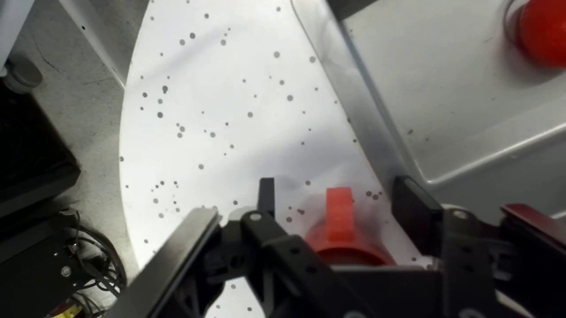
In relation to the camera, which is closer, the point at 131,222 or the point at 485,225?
the point at 485,225

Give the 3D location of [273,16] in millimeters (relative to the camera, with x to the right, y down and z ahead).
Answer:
(-4, -71, 161)

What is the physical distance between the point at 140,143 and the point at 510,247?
0.184 meters

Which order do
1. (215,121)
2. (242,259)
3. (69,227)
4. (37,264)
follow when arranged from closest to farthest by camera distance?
1. (242,259)
2. (215,121)
3. (37,264)
4. (69,227)

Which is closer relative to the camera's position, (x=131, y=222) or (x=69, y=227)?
(x=131, y=222)

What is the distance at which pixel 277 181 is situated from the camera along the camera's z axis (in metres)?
0.181

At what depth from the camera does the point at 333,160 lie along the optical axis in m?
0.173

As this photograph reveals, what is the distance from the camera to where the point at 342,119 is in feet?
0.546

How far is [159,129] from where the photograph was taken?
0.608ft

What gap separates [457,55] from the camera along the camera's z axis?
21.2cm

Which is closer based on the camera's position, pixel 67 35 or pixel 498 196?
pixel 498 196

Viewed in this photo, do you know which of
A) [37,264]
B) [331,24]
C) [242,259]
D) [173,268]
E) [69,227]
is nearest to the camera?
[173,268]

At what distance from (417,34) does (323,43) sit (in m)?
0.091

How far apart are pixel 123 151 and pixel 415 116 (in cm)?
19.1

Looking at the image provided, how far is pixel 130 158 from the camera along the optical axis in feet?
0.634

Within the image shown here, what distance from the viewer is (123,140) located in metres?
0.190

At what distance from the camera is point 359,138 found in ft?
0.539

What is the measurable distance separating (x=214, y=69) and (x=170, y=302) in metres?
0.124

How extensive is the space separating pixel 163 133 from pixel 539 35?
0.217 metres

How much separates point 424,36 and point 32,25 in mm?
948

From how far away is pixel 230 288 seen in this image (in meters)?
0.222

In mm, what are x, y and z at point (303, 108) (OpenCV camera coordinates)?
(11, -27, 169)

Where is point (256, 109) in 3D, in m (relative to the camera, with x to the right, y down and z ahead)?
(-0.014, -0.027, 0.173)
